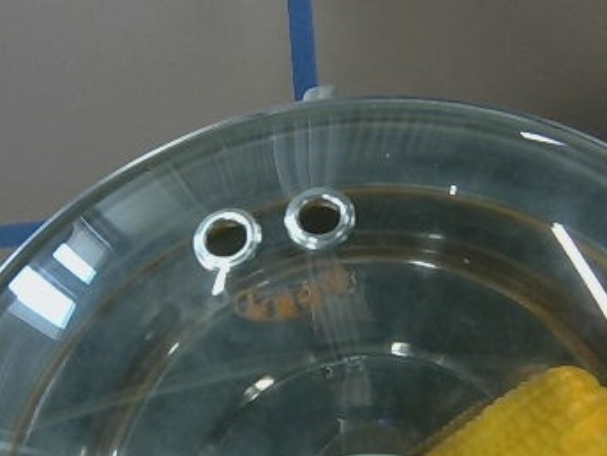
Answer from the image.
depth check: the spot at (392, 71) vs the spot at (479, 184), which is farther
spot at (392, 71)
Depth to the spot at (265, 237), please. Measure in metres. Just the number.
0.231
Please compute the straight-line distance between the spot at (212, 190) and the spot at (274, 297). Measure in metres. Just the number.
0.038
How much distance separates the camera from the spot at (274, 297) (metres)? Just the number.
0.241
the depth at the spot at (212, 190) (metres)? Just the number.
0.225
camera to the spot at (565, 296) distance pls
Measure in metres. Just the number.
0.229
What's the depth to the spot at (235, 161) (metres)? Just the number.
0.224
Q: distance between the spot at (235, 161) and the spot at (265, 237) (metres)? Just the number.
0.023
